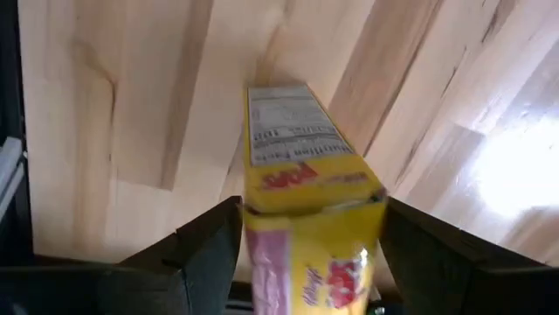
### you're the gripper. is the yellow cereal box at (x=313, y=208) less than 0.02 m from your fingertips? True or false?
false

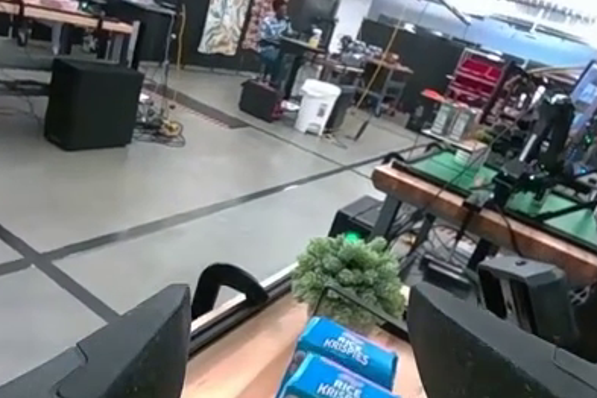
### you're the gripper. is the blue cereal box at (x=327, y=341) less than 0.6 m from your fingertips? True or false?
true

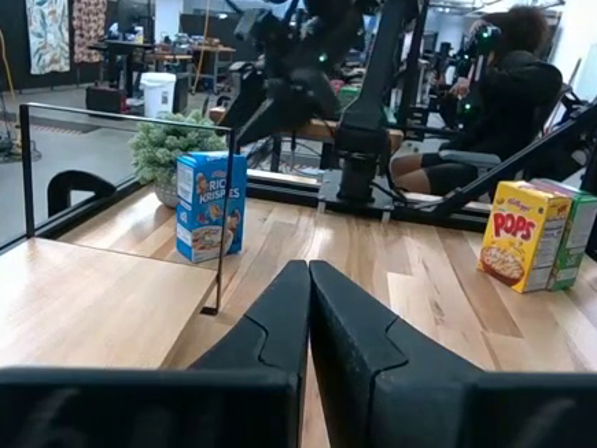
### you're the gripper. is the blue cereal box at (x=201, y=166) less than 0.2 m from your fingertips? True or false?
false

